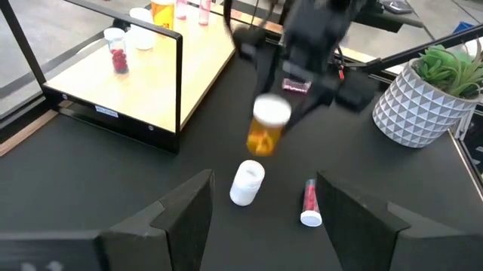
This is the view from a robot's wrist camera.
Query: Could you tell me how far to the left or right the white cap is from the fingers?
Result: Right 24 millimetres.
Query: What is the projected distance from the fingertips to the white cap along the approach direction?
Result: About 190 millimetres.
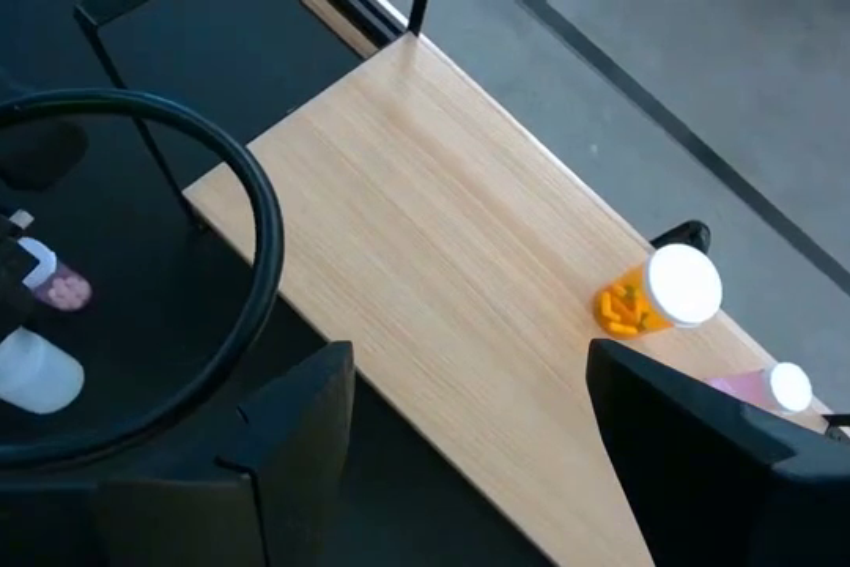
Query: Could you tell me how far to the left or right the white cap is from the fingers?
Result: Right 107 millimetres.
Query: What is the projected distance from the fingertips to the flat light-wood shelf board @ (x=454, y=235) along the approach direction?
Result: About 221 millimetres.
